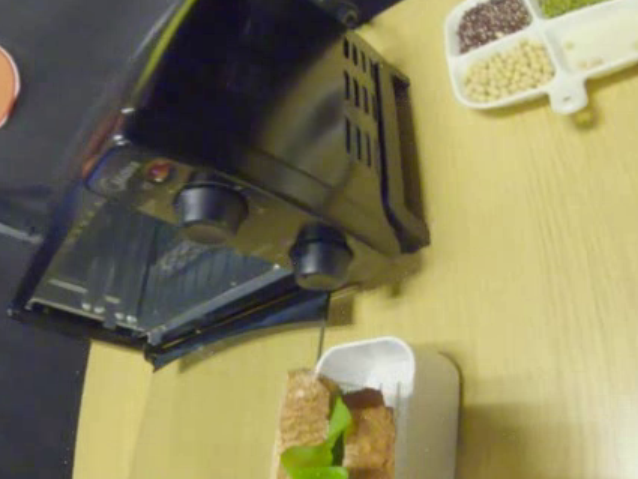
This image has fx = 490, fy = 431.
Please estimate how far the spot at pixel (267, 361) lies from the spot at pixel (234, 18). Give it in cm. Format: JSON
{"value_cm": 27.6}
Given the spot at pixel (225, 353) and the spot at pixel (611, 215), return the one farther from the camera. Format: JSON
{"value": "spot at pixel (225, 353)"}
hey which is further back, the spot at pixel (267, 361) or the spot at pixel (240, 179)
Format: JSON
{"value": "spot at pixel (267, 361)"}
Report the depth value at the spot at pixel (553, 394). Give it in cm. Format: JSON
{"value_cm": 19.8}
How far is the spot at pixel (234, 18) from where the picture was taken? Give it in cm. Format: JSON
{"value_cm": 26.6}
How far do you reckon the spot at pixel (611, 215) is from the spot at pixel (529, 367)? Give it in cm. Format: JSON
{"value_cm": 10.1}
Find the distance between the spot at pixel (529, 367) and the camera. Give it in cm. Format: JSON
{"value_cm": 21.5}
